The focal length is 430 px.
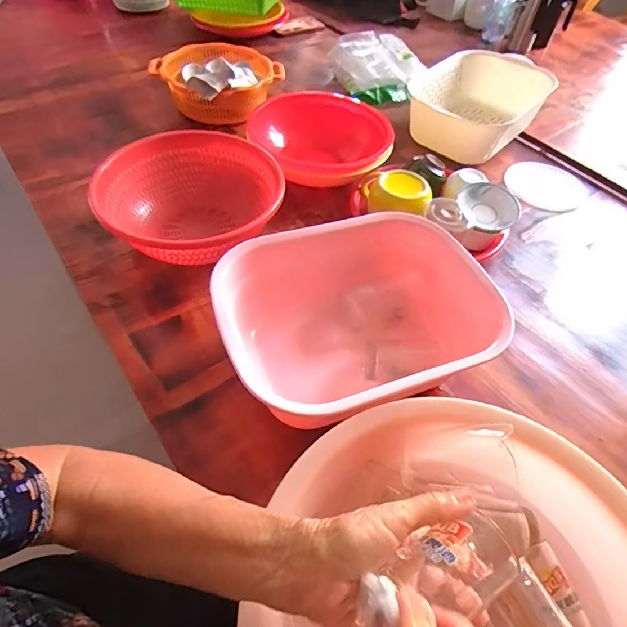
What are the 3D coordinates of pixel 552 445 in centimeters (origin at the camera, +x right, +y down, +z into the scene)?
(21.3, 11.7, 37.9)

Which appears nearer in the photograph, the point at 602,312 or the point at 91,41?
the point at 602,312

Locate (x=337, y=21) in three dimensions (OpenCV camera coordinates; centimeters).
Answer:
(7.2, -88.4, 128.9)

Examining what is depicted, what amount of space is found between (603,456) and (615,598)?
0.183m

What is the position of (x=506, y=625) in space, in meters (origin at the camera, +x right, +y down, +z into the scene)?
(0.156, 0.252, 0.346)

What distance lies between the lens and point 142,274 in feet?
2.012

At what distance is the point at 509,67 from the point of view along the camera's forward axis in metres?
0.906

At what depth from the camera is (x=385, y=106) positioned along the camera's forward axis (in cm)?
97.3

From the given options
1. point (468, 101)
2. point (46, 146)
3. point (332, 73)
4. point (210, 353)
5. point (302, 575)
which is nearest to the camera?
point (302, 575)

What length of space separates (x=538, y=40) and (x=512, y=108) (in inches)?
20.01

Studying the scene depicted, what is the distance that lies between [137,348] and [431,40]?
4.105 feet

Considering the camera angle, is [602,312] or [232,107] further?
[232,107]

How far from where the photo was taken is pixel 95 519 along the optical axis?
27.9cm

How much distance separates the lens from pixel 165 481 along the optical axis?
297 mm

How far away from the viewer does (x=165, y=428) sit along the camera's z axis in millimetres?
473

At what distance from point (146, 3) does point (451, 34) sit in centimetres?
90.4

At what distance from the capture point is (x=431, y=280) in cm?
56.4

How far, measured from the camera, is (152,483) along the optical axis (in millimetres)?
293

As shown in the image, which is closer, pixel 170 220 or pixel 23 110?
pixel 170 220

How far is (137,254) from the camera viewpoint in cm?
64.2

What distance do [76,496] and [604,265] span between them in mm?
792

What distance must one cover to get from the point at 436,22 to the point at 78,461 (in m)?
1.537

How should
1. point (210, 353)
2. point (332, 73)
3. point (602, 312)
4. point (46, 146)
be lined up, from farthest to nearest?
point (332, 73)
point (46, 146)
point (602, 312)
point (210, 353)
